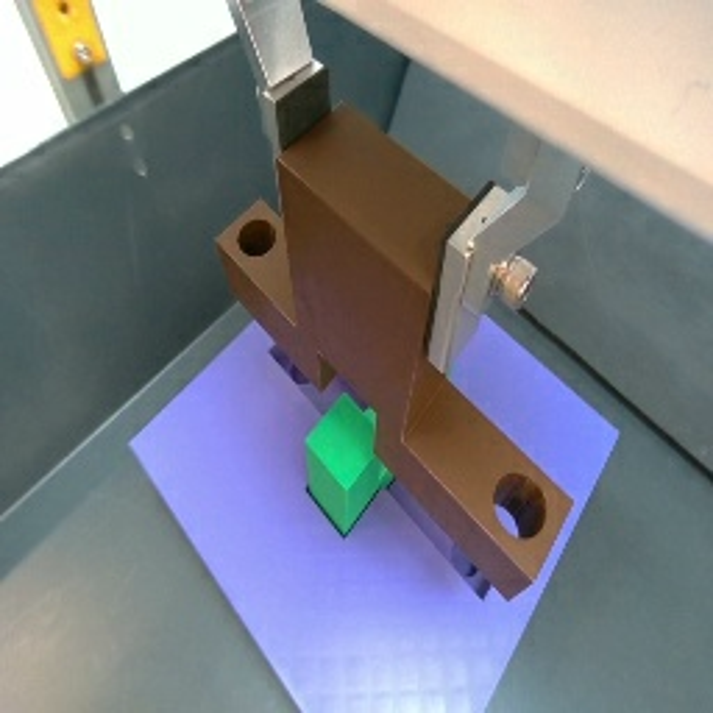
Answer this for the image: the spot at pixel (135, 110) closer to the camera than the spot at pixel (527, 140)?
Answer: no
Answer this for the image: the spot at pixel (497, 655) closer to the camera than the spot at pixel (171, 135)?
Answer: yes
Answer this for the image: the spot at pixel (589, 630) closer to the camera than the spot at pixel (405, 318)?
Answer: no
From the camera, how far is the spot at pixel (313, 569), in inches?
Answer: ~9.8 inches
